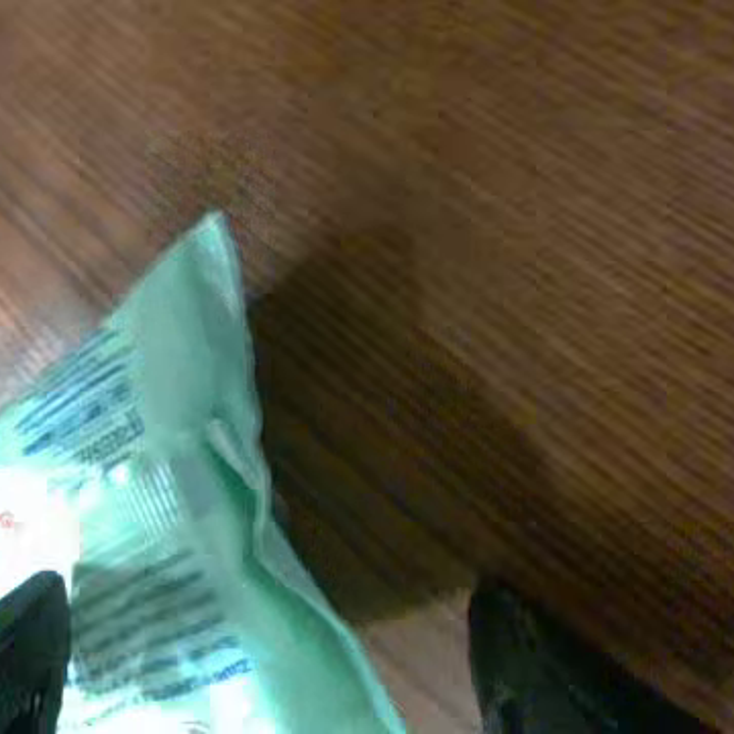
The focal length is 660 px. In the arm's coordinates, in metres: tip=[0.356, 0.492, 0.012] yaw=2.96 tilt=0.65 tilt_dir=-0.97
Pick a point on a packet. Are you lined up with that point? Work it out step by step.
Packet: at (105, 488)
Spot straight below the gripper: (267, 607)
Error right in the picture ≈ -0.019 m
Error up in the picture ≈ 0.018 m
Picture right, in the arm's axes = (cos(yaw), sin(yaw)) = (cos(2.96), sin(2.96)) = (-0.984, 0.181)
Picture up, in the arm's axes = (-sin(yaw), cos(yaw)) = (-0.181, -0.984)
Move = error right * picture right + error up * picture up = -0.019 * (-0.984, 0.181) + 0.018 * (-0.181, -0.984) = (0.015, -0.021) m
Target = tip + move = (0.356, 0.492) + (0.015, -0.021) = (0.371, 0.471) m
Length of the move = sqrt(0.015^2 + (-0.021)^2) = 0.026 m
Lined up (within 0.02 m)? 0.026 >= 0.02, so no
